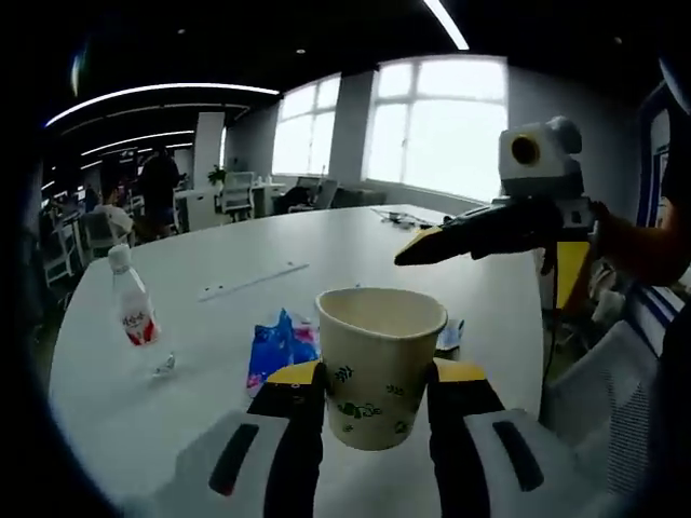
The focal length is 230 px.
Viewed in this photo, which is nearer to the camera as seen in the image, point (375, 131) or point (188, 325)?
point (188, 325)

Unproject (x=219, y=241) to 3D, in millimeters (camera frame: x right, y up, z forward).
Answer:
(-518, 88, 673)

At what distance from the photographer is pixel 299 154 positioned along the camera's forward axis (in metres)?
3.488

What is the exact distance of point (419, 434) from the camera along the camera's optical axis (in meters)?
0.196

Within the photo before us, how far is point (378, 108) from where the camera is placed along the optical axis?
2480mm

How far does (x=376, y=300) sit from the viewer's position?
13.3 centimetres

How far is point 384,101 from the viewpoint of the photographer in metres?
2.398

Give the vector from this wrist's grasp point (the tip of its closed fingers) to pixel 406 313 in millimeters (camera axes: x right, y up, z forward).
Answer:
(24, 24, 3)

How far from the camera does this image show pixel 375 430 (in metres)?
0.088

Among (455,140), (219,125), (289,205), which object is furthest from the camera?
(219,125)

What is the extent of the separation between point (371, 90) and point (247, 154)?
360.5 cm

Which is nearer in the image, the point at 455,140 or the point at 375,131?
the point at 455,140

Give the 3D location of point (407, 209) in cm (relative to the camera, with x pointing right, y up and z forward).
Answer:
(30.0, 43.5, 171.0)

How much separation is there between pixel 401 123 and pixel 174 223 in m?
2.938

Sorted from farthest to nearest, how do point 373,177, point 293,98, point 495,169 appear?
point 293,98 > point 373,177 > point 495,169

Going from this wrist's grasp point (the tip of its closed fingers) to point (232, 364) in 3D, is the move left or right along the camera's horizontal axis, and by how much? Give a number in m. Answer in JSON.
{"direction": "left", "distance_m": 0.181}

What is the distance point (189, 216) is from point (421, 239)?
3.112m

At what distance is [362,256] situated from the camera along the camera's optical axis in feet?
2.215

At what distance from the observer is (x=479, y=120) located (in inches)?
70.67

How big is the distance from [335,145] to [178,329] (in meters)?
3.296

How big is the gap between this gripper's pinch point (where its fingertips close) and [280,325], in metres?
0.215

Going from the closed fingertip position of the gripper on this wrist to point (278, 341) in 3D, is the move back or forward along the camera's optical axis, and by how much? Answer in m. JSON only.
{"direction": "forward", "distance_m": 0.164}

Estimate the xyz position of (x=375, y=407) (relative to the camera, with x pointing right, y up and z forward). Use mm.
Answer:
(3, -60, 85)

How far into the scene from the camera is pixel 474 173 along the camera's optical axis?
202.9cm

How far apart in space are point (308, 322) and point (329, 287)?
0.132 meters

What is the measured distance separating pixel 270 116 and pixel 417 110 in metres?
3.309

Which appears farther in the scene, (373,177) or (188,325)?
(373,177)
